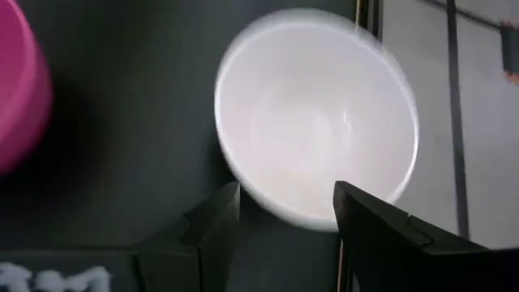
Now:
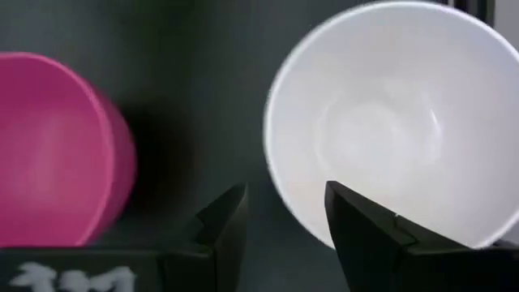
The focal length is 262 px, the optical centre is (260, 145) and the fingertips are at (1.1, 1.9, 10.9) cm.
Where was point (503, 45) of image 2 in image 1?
[394, 78]
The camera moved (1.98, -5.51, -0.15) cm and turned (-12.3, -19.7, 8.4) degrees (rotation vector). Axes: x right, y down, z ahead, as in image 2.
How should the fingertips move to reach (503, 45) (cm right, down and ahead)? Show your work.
Match in image 1: (394, 78)
Lens distortion: small
Without the rotation = (394, 78) rotated by (12.3, 19.7, -8.4) degrees = (543, -57)
Shift in y = -57 - 45 = -102 px
Pixels from centre = -57 - 145 = -202 px
Depth = (focal length × move down - pixels from centre × move ahead) / shift = (262 × (-5.51) - (-202) × (-0.15)) / (-102) = (-1443.62 - 30.3) / (-102) = -1473.92 / (-102) = 14.5 cm
Right of the camera ≈ 13.6 cm
Down from the camera ≈ -5.6 cm
Offset = (right, down, depth) - fingertips = (13.6, -5.6, 14.5) - (1.1, 1.9, 10.9) = (12.5, -7.5, 3.6) cm
Between the fingers? no
